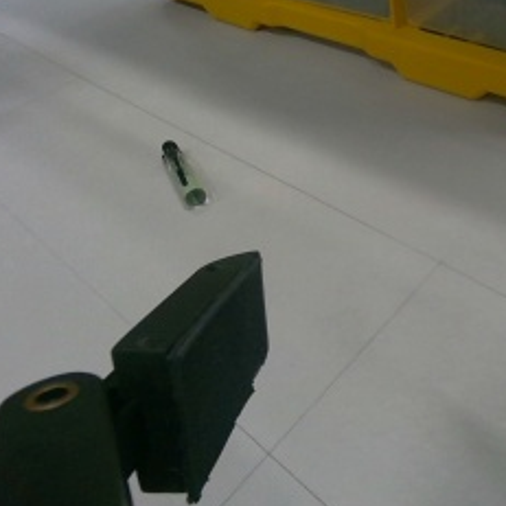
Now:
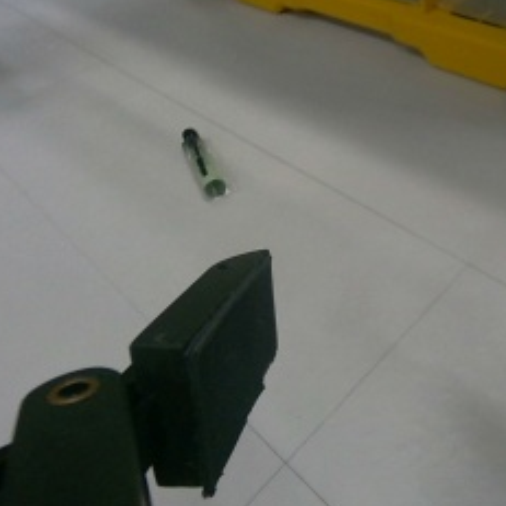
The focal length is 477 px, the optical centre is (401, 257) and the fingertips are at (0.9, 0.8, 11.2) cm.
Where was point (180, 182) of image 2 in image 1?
[160, 192]
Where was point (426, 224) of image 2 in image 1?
[400, 227]
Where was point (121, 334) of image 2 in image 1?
[103, 339]
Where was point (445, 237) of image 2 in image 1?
[419, 239]
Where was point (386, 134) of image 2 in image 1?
[361, 144]
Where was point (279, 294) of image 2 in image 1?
[269, 295]
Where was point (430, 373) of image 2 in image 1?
[407, 365]
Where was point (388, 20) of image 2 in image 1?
[361, 36]
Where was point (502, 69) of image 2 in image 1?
[470, 80]
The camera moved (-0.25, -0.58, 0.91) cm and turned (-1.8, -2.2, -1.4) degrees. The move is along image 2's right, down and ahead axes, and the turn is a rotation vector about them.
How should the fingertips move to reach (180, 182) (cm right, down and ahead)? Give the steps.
Same point in image 1: (160, 192)
Lens distortion: small, but there's too little parallax to triangulate reliably
Depth by eye: about 23.1 cm
Right of the camera = (x - centre x) * depth / focal length = (180 - 401) * 23.1 / 477 = -10.7 cm
Down from the camera = (y - centre y) * depth / focal length = (182 - 257) * 23.1 / 477 = -3.6 cm
From the fingertips = (right, down, depth) - fingertips = (-10.7, -3.6, 23.1) - (0.9, 0.8, 11.2) = (-11.6, -4.4, 11.9) cm
Between the fingers? no
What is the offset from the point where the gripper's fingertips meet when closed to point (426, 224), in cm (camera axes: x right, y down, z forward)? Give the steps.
Same point in image 1: (400, 227)
Lens distortion: small
With the camera's turn undone = (400, 227) rotated by (1.8, 2.2, 1.4) degrees = (419, 212)
Disparity in y = 212 - 224 = -12 px
Pixels from centre = 212 - 257 = -45 px
Depth = (focal length * move down - pixels from centre * move ahead) / disparity = (477 * (-0.58) - (-45) * 0.91) / (-12) = (-276.66 - (-40.95)) / (-12) = -235.71 / (-12) = 19.6 cm
Right of the camera = (x - centre x) * depth / focal length = (426 - 401) * 19.6 / 477 = 1.0 cm
Down from the camera = (y - centre y) * depth / focal length = (224 - 257) * 19.6 / 477 = -1.4 cm
From the fingertips = (right, down, depth) - fingertips = (1.0, -1.4, 19.6) - (0.9, 0.8, 11.2) = (0.1, -2.2, 8.4) cm
Between the fingers? no
